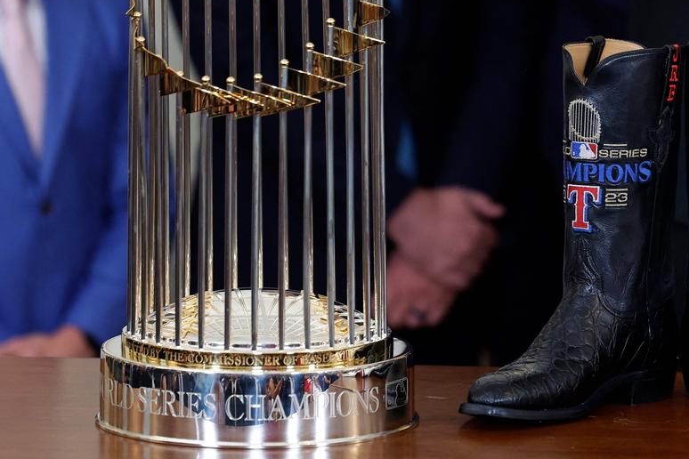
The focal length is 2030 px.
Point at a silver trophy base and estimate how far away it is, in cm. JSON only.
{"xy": [256, 403], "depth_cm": 173.8}
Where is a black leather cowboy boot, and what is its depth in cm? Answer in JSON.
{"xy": [607, 245], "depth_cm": 185.4}
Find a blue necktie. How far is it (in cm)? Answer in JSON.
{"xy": [395, 7], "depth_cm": 269.3}
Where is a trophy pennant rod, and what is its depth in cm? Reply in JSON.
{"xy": [231, 80], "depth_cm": 174.3}
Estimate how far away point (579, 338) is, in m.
1.834
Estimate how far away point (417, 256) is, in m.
2.711
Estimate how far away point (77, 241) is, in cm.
269.2
